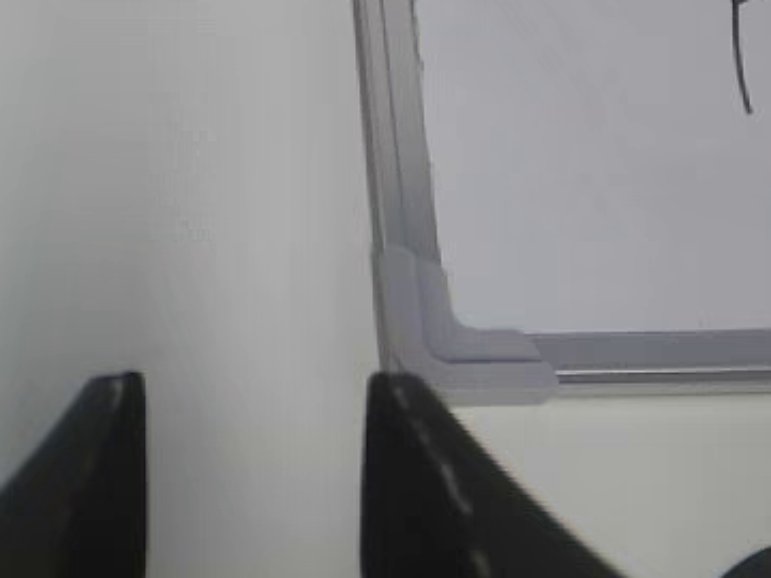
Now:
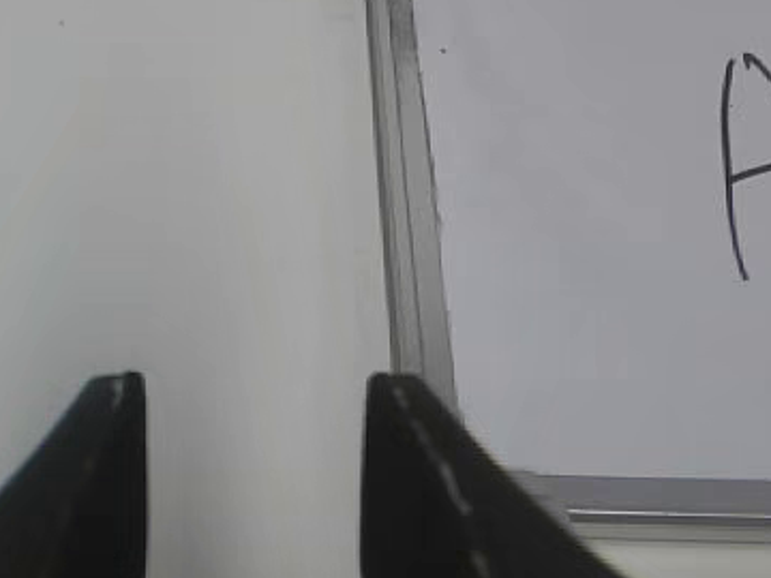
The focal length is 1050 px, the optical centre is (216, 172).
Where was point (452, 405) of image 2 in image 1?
[438, 266]
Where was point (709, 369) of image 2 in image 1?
[709, 213]
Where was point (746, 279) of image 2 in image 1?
[749, 111]
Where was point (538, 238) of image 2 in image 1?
[528, 77]
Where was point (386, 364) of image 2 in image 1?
[366, 225]
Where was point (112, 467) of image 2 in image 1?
on the gripper
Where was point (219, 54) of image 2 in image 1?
out of view
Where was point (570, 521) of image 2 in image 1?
[561, 381]
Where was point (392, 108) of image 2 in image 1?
out of view
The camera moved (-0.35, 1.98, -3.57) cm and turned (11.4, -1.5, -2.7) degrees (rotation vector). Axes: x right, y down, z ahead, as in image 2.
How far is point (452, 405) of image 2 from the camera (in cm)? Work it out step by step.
In image 1: (438, 266)
Lens distortion: small
With the camera's turn undone = (438, 266) rotated by (-11.4, 1.5, 2.7) degrees = (466, 496)
Shift in y = 496 − 405 = 91 px
Pixels from centre = 496 − 172 = 324 px
Depth = (focal length × move down − pixels from centre × move ahead) / shift = (1050 × 1.98 − 324 × (-3.57)) / 91 = (2079 − (-1156.68)) / 91 = 3235.68 / 91 = 35.6 cm
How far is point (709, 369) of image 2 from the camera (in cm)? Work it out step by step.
In image 1: (709, 213)
Lens distortion: small
With the camera's turn undone = (709, 213) rotated by (-11.4, 1.5, 2.7) degrees = (751, 454)
Shift in y = 454 − 369 = 85 px
Pixels from centre = 454 − 172 = 282 px
Depth = (focal length × move down − pixels from centre × move ahead) / shift = (1050 × 1.98 − 282 × (-3.57)) / 85 = (2079 − (-1006.74)) / 85 = 3085.74 / 85 = 36.3 cm
